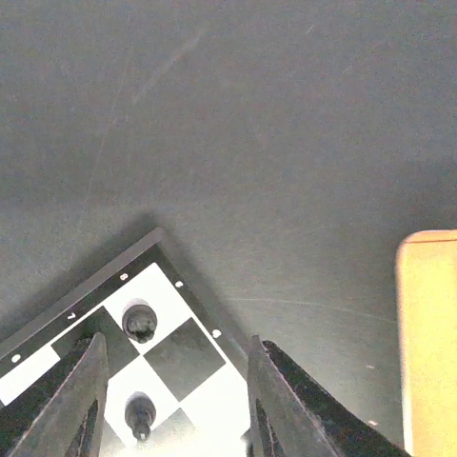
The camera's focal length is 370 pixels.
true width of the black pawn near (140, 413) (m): 0.014
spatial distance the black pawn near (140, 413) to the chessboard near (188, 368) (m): 0.031
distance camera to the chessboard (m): 0.186
